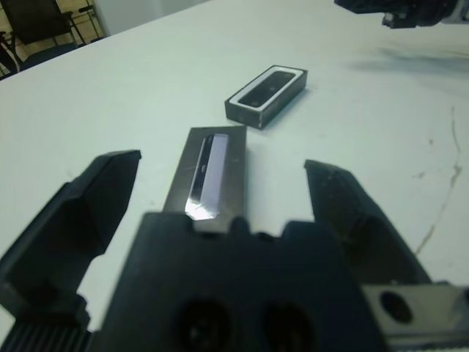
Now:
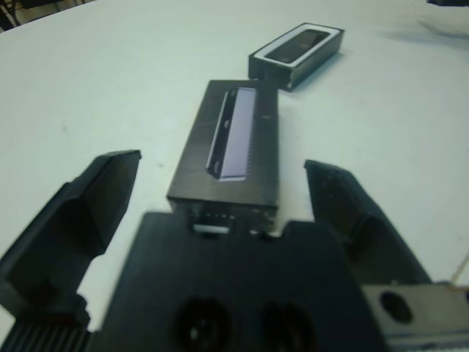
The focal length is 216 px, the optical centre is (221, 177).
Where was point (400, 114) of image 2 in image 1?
[354, 146]
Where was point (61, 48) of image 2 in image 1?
[62, 94]
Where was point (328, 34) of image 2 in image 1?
[293, 75]
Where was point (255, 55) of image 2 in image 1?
[230, 100]
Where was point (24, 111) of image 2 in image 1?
[33, 158]
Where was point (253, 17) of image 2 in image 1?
[232, 56]
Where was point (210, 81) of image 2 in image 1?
[191, 129]
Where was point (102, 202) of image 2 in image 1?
on the gripper
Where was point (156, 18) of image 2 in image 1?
[147, 62]
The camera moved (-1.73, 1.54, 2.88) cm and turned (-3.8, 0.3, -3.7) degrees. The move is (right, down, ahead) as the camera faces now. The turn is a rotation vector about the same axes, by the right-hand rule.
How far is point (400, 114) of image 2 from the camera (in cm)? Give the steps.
Match in image 1: (354, 146)
Lens distortion: small
Without the rotation = (354, 146) rotated by (3.8, -0.3, 3.7) degrees = (356, 140)
Shift in x = 356 - 400 = -44 px
Pixels from centre = 356 - 221 = 135 px
Depth = (focal length * move right - pixels from centre * move ahead) / shift = (216 * (-1.73) - 135 * 2.88) / (-44) = (-373.68 - 388.8) / (-44) = -762.48 / (-44) = 17.3 cm
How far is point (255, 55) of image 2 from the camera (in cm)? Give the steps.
Match in image 1: (230, 100)
Lens distortion: small
Without the rotation = (230, 100) rotated by (3.8, -0.3, 3.7) degrees = (235, 84)
Shift in y = 84 - 55 = 29 px
Pixels from centre = 84 - 177 = -93 px
Depth = (focal length * move down - pixels from centre * move ahead) / shift = (216 * 1.54 - (-93) * 2.88) / 29 = (332.64 - (-267.84)) / 29 = 600.48 / 29 = 20.7 cm
